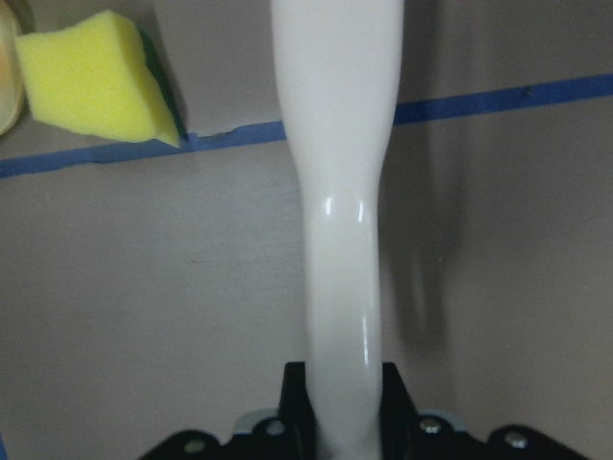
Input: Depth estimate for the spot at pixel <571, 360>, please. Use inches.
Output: 9.3 inches
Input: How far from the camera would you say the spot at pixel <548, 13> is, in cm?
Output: 20.2 centimetres
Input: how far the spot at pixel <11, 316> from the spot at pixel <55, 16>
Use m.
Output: 0.176 metres
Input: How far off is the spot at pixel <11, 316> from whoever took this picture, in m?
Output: 0.271 metres
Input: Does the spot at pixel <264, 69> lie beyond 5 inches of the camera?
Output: yes
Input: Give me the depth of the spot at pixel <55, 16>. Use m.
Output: 0.228 metres
